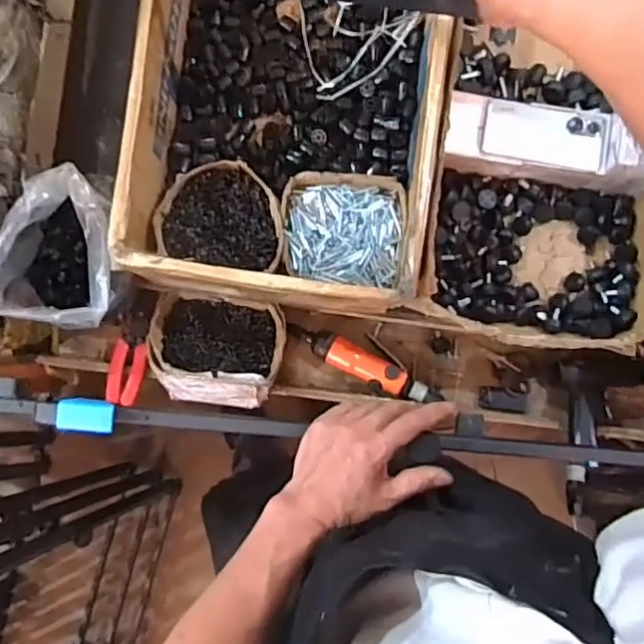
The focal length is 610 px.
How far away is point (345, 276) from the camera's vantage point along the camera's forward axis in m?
0.780

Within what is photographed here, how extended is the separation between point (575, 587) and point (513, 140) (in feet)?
2.052

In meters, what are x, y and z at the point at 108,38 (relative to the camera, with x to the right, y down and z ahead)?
(-0.309, -0.410, 0.899)

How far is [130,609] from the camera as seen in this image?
144.2 centimetres

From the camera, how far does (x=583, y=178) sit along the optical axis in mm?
829

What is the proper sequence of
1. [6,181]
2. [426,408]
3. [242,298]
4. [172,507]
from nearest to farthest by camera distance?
1. [426,408]
2. [6,181]
3. [242,298]
4. [172,507]

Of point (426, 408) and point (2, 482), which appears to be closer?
point (426, 408)

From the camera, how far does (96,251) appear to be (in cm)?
74.3

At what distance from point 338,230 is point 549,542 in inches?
19.35

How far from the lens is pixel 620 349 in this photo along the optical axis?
727 mm

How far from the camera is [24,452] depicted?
140.9cm

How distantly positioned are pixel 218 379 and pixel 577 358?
0.513 m

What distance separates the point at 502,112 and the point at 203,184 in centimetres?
40.2

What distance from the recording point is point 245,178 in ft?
2.607

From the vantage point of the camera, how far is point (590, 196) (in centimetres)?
87.4

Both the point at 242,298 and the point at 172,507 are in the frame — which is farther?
the point at 172,507

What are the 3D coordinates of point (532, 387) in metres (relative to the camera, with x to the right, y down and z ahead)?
(0.320, 0.099, 0.916)

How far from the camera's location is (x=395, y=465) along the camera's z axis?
0.590 meters

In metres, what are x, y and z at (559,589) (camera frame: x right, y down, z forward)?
(0.133, 0.150, 0.335)

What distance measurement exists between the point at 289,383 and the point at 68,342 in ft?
1.066

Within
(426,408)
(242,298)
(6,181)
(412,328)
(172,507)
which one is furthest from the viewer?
(172,507)

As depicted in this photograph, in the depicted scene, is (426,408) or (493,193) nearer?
(426,408)

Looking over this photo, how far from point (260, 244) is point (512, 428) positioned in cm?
45.7
